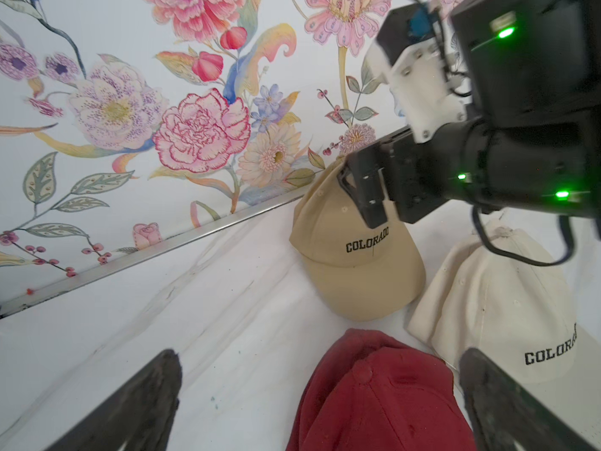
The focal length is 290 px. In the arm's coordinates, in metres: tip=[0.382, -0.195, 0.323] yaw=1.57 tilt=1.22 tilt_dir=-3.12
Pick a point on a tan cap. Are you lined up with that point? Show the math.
Tan cap: at (363, 264)
Going straight down, the gripper lands at: (338, 441)
Gap right in the image ≈ 0.045 m
Gap up in the image ≈ 0.206 m
Image right, in the arm's axes = (cos(yaw), sin(yaw)) = (cos(1.57), sin(1.57)) = (0.001, 1.000)
Image up, in the arm's axes = (-sin(yaw), cos(yaw)) = (-1.000, 0.001)
Move = gap right × image right + gap up × image up = 0.045 × (0.001, 1.000) + 0.206 × (-1.000, 0.001) = (-0.206, 0.045) m
Target = tip + move = (0.382, -0.195) + (-0.206, 0.045) = (0.176, -0.150) m
Length of the move = √((-0.206)² + 0.045²) = 0.211 m
Lined up (within 0.02 m)? 0.211 ≥ 0.02, so no
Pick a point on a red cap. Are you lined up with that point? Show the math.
Red cap: at (377, 413)
Going straight down, the gripper lands at: (338, 441)
Gap right in the image ≈ 0.032 m
Gap up in the image ≈ 0.012 m
Image right, in the arm's axes = (cos(yaw), sin(yaw)) = (cos(1.57), sin(1.57)) = (0.001, 1.000)
Image up, in the arm's axes = (-sin(yaw), cos(yaw)) = (-1.000, 0.001)
Move = gap right × image right + gap up × image up = 0.032 × (0.001, 1.000) + 0.012 × (-1.000, 0.001) = (-0.012, 0.032) m
Target = tip + move = (0.382, -0.195) + (-0.012, 0.032) = (0.370, -0.163) m
Length of the move = √((-0.012)² + 0.032²) = 0.034 m
Lined up (within 0.02 m)? 0.034 ≥ 0.02, so no
